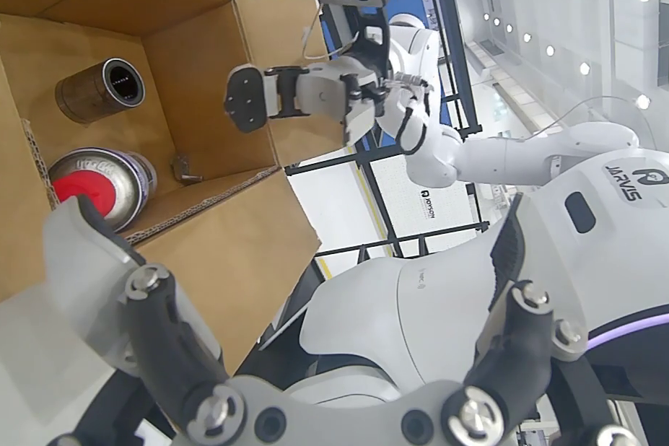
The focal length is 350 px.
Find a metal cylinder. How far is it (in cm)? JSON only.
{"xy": [110, 87], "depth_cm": 32.8}
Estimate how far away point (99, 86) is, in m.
0.325
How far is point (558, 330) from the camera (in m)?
0.076
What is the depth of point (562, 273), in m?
0.090
